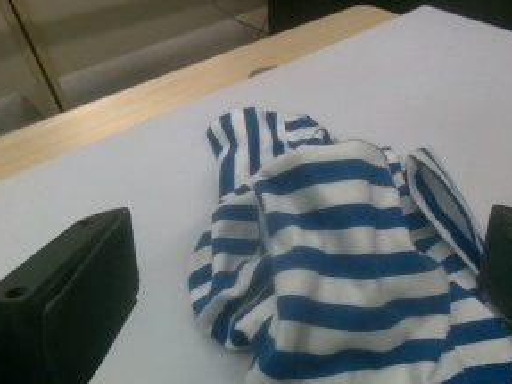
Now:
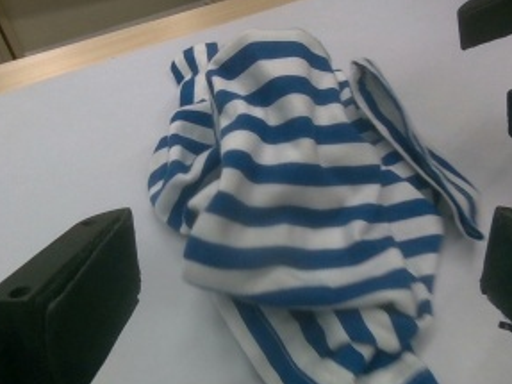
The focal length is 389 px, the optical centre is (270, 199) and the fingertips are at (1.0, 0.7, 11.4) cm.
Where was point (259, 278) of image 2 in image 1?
out of view
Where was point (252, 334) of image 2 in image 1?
out of view
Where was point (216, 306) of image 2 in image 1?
out of view
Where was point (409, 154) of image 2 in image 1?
[474, 261]
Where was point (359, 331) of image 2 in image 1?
out of view
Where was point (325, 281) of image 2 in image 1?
out of view
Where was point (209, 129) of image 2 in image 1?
[254, 224]
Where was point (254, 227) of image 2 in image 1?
[312, 379]
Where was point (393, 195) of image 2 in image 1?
[459, 313]
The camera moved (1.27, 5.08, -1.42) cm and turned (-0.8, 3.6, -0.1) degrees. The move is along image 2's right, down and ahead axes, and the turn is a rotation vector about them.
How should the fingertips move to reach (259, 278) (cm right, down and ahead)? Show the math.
Match in image 1: out of view, so can't triangulate
Estimated depth ≈ 14.7 cm
Right of the camera = (x − centre x) × depth / focal length = (259 − 270) × 14.7 / 389 = -0.4 cm
Down from the camera = (y − centre y) × depth / focal length = (278 − 199) × 14.7 / 389 = 3.0 cm
From the fingertips = (right, down, depth) − fingertips = (-0.4, 3.0, 14.7) − (1.0, 0.7, 11.4) = (-1.4, 2.3, 3.3) cm
Between the fingers? no
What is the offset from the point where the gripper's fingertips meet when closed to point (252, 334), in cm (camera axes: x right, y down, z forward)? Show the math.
Match in image 1: out of view, so can't triangulate
Estimated depth ≈ 15.8 cm
Right of the camera = (x − centre x) × depth / focal length = (252 − 270) × 15.8 / 389 = -0.7 cm
Down from the camera = (y − centre y) × depth / focal length = (334 − 199) × 15.8 / 389 = 5.5 cm
From the fingertips = (right, down, depth) − fingertips = (-0.7, 5.5, 15.8) − (1.0, 0.7, 11.4) = (-1.7, 4.8, 4.4) cm
Between the fingers? no
